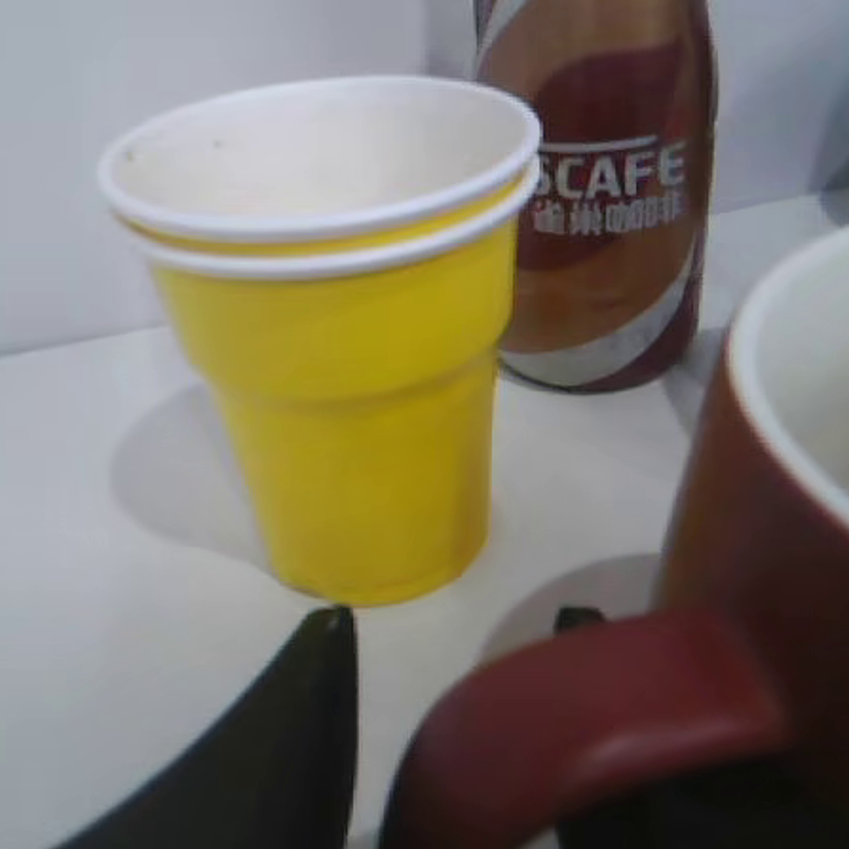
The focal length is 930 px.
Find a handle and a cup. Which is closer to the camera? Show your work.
Handle: at (538, 760), depth ≈ 7.5 cm
Cup: at (323, 226), depth ≈ 12.4 cm
Depths: 7.5 < 12.4
Answer: handle
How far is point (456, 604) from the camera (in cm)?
17.6
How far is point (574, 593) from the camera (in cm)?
17.7
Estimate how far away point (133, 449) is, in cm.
22.8
